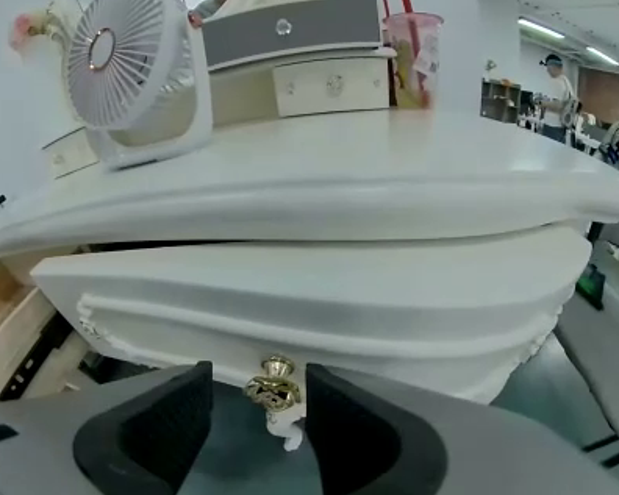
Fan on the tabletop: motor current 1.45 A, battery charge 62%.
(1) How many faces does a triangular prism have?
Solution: Five
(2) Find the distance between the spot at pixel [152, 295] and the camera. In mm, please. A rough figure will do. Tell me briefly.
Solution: That's 110 mm.
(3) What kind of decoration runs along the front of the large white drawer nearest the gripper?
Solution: Raised, carved-looking molding
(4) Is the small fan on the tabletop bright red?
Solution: No, the fan is white.
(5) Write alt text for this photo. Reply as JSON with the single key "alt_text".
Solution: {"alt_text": "Wide-angle view from a gripper reaching toward the ornate knob of a white drawer, with a fan and a cup on the tabletop above."}
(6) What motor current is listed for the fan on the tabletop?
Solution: 1.45 A
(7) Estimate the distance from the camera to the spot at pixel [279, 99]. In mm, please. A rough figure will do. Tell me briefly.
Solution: It's roughly 328 mm from the lens.
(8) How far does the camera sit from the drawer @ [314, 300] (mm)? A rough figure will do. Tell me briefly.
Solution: 97 mm or so.
